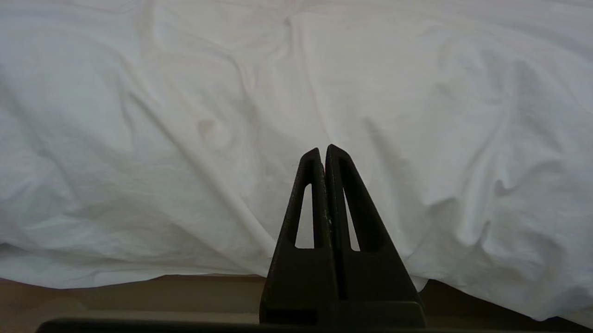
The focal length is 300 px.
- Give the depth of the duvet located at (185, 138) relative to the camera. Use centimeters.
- 29.4 cm
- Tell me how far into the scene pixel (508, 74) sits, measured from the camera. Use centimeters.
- 31.4 cm
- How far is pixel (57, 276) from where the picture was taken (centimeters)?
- 46.6 cm
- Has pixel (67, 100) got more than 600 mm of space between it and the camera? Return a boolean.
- false
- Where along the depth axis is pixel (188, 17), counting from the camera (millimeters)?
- 458 mm
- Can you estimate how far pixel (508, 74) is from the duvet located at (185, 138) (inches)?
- 13.3 in
